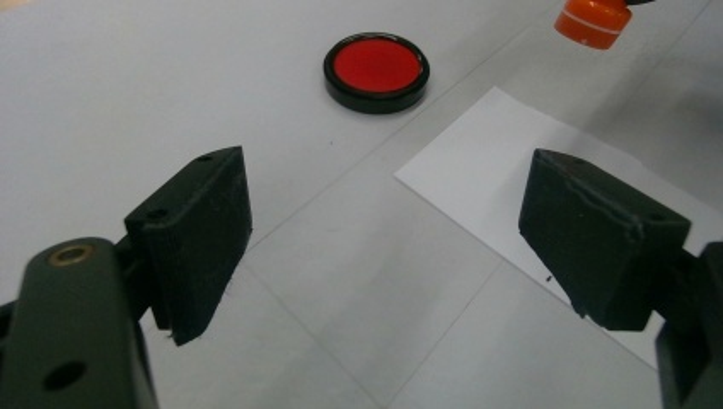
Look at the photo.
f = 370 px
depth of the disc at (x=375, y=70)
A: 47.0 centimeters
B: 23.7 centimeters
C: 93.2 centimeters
B
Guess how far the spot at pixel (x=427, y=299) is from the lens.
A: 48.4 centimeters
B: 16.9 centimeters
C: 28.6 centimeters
B
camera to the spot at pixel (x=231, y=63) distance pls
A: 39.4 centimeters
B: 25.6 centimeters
B
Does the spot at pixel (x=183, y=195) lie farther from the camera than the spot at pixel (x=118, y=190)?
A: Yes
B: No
B
